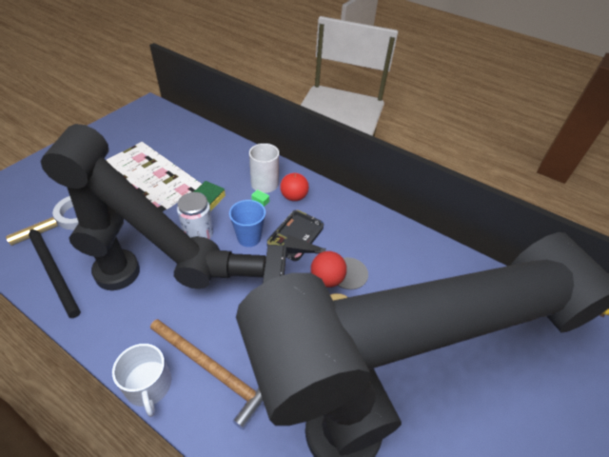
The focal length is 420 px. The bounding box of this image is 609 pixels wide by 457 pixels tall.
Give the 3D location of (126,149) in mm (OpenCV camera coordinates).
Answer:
(-551, -243, 1295)

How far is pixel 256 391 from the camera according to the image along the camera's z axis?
79.7 cm

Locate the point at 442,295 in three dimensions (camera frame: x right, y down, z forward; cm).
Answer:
(16.4, 8.0, 49.8)

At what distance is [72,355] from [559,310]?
0.89 metres

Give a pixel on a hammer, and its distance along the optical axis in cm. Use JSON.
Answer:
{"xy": [214, 371], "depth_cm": 82.0}

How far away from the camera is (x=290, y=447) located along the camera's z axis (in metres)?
0.76

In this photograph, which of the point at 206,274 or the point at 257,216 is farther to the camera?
the point at 257,216

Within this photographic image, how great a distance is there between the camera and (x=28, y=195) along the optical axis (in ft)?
3.75

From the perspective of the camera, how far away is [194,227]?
1.01 meters

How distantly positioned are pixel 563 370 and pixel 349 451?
0.54 metres

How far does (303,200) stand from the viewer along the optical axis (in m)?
1.19

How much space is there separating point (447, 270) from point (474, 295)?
552mm

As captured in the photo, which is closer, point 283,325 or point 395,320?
point 283,325

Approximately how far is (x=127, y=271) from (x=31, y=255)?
0.26 meters

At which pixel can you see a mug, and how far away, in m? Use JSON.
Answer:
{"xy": [264, 170], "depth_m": 1.138}

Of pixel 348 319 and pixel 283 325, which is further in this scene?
pixel 348 319

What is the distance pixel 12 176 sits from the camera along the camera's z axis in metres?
1.19

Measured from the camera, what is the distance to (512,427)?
801 mm

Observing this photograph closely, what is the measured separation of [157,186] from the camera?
1.19 metres
